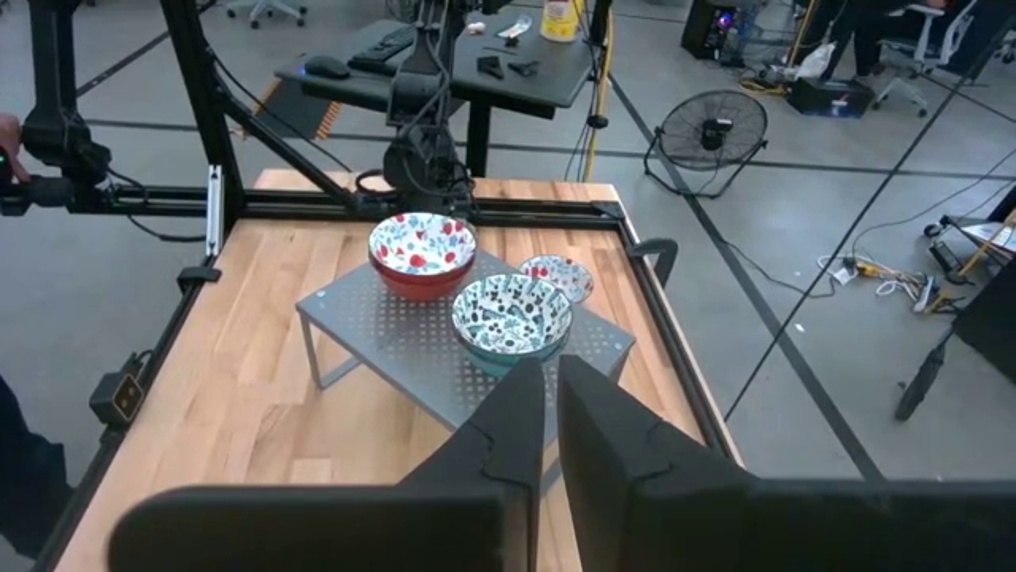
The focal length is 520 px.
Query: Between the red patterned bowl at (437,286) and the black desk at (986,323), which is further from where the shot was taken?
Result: The black desk.
